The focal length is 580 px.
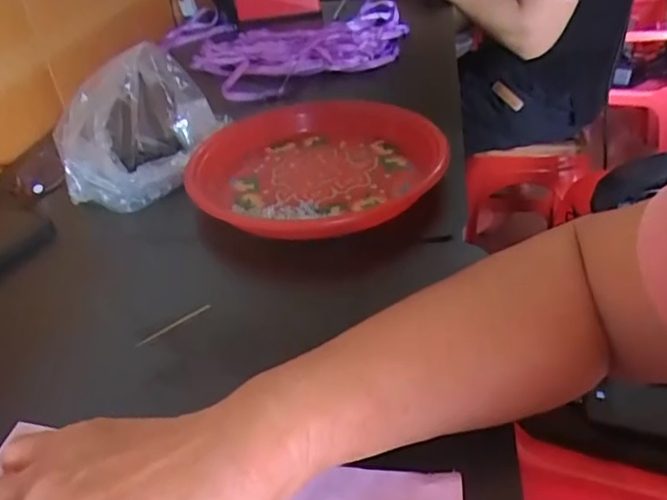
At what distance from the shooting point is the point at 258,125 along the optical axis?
0.620m

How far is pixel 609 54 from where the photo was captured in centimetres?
115.1

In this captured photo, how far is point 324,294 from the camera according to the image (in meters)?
0.455

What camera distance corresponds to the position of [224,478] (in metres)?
0.226

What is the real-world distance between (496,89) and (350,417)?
97.5 centimetres

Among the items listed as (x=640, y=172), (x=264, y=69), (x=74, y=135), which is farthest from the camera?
(x=640, y=172)

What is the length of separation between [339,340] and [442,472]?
8.4 cm

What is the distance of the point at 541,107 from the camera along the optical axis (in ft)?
3.665

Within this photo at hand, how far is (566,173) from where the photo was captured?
4.023ft

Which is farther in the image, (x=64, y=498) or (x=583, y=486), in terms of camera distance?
(x=583, y=486)

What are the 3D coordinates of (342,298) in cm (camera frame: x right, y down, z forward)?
(0.7, 3.8, 45.5)

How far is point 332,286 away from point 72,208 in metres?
0.268

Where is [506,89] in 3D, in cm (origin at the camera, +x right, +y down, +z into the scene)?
(32.8, -30.3, 110.2)

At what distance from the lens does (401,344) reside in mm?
285

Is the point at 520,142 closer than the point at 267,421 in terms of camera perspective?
No

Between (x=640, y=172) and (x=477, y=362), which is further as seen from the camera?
(x=640, y=172)

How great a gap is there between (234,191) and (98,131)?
0.132 meters

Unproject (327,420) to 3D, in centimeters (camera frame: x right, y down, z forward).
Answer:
(-0.2, 7.3, 24.8)

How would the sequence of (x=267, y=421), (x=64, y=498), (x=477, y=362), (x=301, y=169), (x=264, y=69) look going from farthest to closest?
(x=264, y=69), (x=301, y=169), (x=477, y=362), (x=267, y=421), (x=64, y=498)

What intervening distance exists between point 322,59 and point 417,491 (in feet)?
2.005

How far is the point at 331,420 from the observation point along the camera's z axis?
9.80 inches

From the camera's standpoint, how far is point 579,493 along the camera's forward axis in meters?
0.600

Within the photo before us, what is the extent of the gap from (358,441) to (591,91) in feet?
3.584
